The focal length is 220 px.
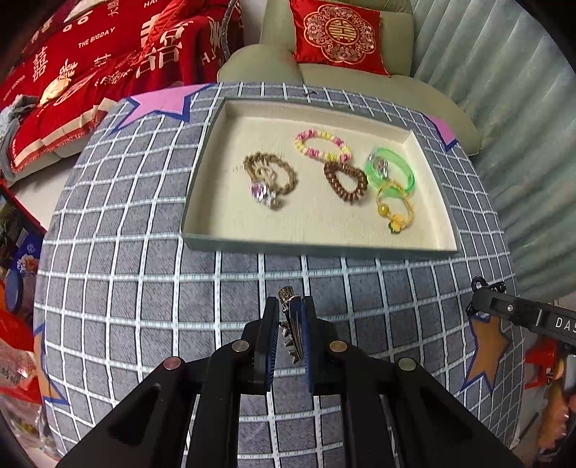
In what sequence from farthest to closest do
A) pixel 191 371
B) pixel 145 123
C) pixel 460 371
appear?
pixel 145 123
pixel 460 371
pixel 191 371

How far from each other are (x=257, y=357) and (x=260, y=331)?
0.054 ft

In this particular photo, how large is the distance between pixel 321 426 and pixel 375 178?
27.0 cm

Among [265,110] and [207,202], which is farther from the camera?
[265,110]

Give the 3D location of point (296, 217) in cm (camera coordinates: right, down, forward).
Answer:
(0.5, -2.9, 22.0)

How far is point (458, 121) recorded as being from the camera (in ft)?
1.881

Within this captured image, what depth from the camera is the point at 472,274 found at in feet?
0.770

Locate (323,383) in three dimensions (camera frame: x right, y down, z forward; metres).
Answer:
(0.011, 0.047, 0.065)

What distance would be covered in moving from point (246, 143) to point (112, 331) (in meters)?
0.260

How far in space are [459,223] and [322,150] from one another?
23.4 centimetres

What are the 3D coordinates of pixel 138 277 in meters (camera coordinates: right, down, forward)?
(-0.146, 0.029, 0.176)

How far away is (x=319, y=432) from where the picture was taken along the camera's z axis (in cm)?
14.6

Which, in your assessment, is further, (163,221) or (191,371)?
(163,221)

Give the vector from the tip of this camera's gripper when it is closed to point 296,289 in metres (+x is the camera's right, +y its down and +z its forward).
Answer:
(0.006, 0.004, 0.065)

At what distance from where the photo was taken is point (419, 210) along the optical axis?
255mm

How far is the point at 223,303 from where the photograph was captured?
181mm

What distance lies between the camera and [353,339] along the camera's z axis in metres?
0.185

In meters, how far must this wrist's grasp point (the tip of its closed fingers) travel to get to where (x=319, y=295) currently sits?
0.071

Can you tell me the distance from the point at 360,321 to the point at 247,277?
11.2cm

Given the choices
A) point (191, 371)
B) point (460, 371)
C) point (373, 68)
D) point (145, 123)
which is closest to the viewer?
point (191, 371)

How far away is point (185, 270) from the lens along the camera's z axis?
0.612 ft

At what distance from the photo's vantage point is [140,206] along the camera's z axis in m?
0.203

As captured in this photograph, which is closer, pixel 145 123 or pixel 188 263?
pixel 188 263

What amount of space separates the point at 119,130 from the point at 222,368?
0.389 metres

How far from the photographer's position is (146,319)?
16.3 cm

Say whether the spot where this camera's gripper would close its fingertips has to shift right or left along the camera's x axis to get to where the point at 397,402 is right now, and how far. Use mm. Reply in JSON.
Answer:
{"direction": "right", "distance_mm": 36}

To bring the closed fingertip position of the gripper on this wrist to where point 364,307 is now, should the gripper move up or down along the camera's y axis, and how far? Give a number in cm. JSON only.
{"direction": "down", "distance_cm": 2.3}
